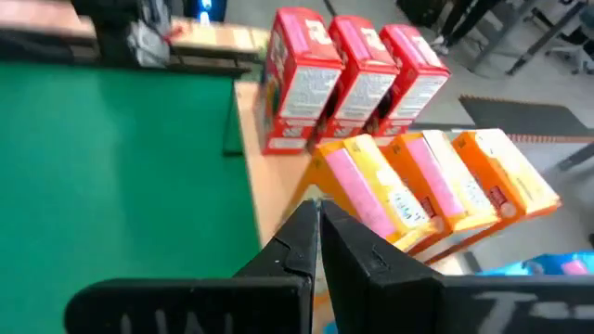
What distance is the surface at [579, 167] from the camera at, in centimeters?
about 228.7cm

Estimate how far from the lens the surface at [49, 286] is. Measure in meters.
about 0.317m

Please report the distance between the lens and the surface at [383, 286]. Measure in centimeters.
about 5.5cm

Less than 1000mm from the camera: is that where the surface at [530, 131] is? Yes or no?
no

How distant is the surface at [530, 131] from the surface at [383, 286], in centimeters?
about 303.4cm

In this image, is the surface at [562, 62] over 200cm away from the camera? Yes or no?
yes

